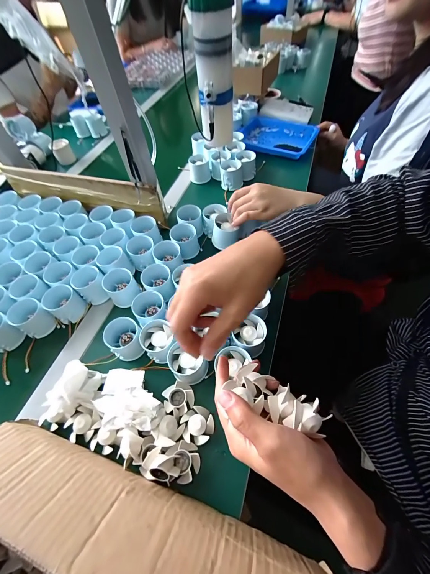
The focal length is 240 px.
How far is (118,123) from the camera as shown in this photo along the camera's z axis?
1.290 feet

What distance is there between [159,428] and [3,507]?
15.2 centimetres

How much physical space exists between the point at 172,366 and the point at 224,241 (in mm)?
245

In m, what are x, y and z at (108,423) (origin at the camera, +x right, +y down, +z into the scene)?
(-0.140, 0.180, 0.323)

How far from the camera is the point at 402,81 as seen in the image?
470mm

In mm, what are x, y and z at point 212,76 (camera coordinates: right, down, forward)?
(-3, -316, 365)

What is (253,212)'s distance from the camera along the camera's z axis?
41.1cm

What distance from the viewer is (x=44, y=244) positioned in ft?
1.647

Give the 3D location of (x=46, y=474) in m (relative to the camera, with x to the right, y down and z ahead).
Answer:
(-0.171, 0.191, 0.251)

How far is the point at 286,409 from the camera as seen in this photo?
0.814ft

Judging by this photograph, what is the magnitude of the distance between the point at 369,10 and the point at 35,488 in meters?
1.810

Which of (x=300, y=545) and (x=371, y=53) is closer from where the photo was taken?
(x=300, y=545)

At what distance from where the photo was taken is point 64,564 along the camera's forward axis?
0.191 metres

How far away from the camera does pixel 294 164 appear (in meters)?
0.699

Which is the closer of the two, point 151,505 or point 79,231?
point 151,505

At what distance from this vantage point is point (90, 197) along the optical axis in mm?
552

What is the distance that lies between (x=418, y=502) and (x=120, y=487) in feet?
1.352

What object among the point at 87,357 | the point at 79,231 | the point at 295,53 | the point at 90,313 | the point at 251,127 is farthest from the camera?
the point at 295,53

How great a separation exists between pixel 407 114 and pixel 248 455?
0.586m

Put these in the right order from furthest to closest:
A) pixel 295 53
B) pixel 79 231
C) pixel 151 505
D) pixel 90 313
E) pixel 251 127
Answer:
1. pixel 295 53
2. pixel 251 127
3. pixel 79 231
4. pixel 90 313
5. pixel 151 505

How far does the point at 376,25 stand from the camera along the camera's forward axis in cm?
104.7

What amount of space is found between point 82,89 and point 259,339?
60.6 centimetres

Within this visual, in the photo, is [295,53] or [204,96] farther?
[295,53]
